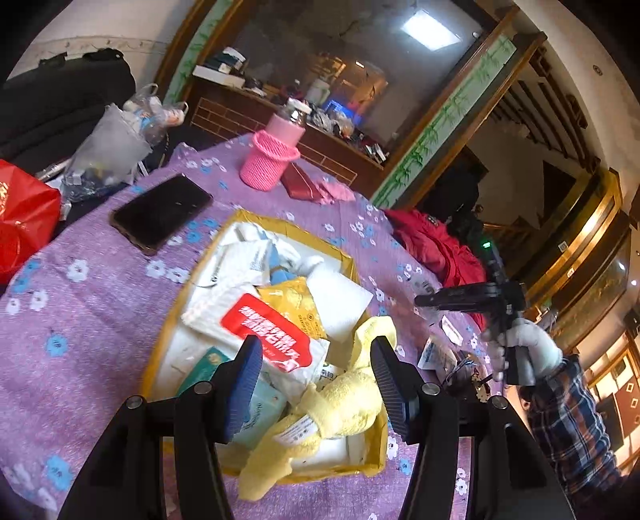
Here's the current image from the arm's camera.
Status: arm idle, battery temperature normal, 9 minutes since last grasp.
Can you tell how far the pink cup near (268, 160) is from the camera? 40.5 centimeters
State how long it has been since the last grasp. 9 minutes
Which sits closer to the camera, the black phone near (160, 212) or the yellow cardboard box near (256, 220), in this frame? the black phone
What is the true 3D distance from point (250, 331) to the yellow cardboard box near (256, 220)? 18.6 centimeters
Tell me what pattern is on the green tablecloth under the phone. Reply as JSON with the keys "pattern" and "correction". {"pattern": "flowers", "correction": "the tablecloth is purple, not green"}
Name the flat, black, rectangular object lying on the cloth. a smartphone
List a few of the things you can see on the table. phone, pink basket, bottle, box of packets, yellow soft toy
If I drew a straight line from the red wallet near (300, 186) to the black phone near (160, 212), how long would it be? 33.4 centimeters
